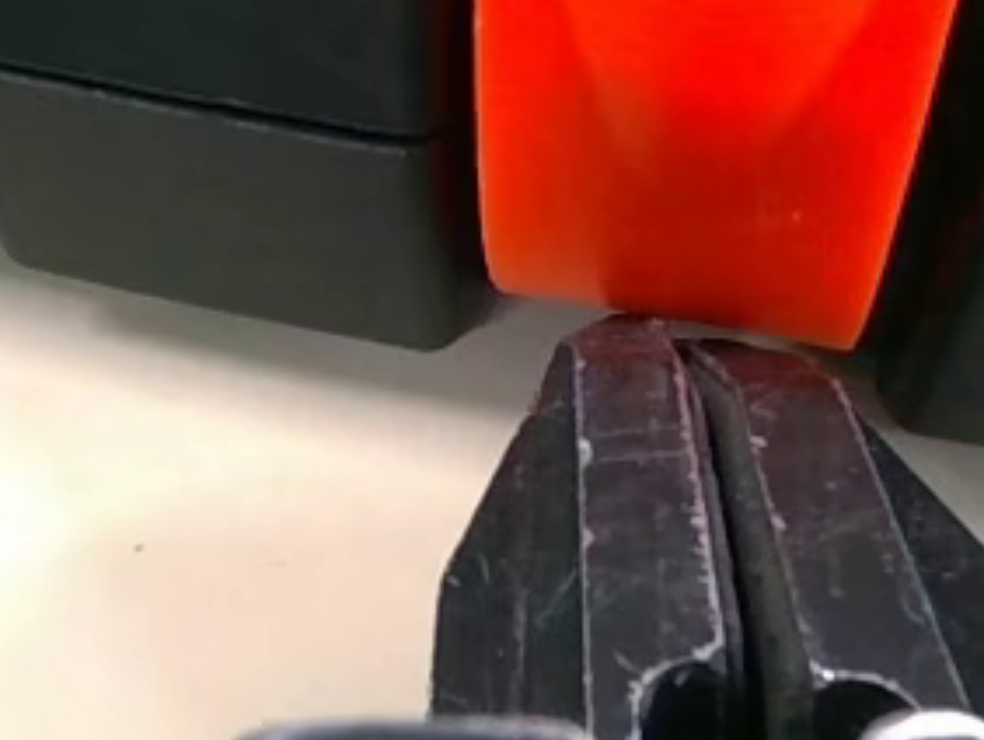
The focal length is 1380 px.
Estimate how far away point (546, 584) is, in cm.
6.7
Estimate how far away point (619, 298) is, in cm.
9.6
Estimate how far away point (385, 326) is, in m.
0.112
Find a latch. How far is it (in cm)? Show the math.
Location: (703, 113)
Edge pixels: (476, 42), (933, 104)
Size in the image = sqrt((933 - 476)^2 + (104 - 42)^2) = 461 px
True size: about 2.8 cm
Distance from the camera = focal length * true size / size in the image = 1380 * 2.8 / 461 = 8.4 cm
